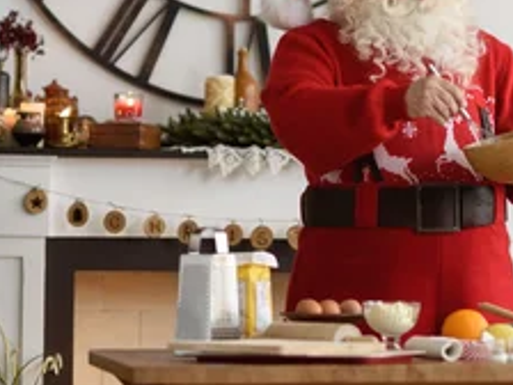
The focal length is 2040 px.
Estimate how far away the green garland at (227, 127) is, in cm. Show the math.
Opposite edges: (161, 129), (271, 129)
Actual size ≈ 28.9 cm
Size in the image = 271 - 161 = 110 px
Depth = focal length * actual size / size in the image = 2040 * 28.9 / 110 = 536.0 cm
